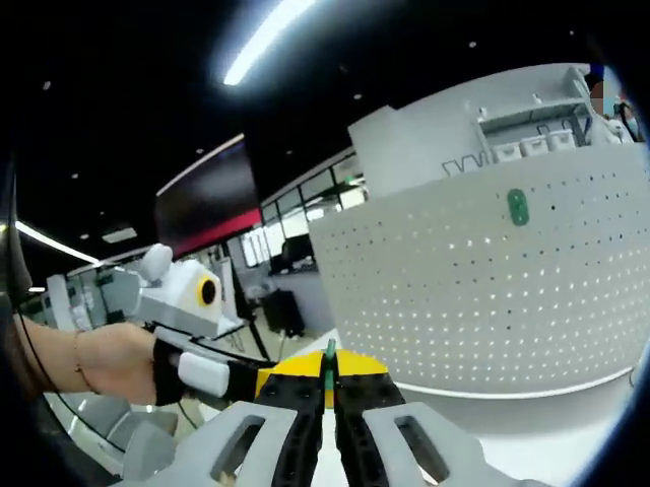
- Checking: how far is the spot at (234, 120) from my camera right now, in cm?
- That's 210.6cm.
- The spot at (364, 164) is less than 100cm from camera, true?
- No.
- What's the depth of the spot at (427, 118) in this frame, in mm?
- Roughly 2238mm.
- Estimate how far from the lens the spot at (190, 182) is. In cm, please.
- It's about 69.6cm away.
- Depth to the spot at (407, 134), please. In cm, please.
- The spot at (407, 134) sits about 241.7cm away.
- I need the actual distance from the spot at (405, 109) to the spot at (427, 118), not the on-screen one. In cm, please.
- Best guess: 35.2cm.
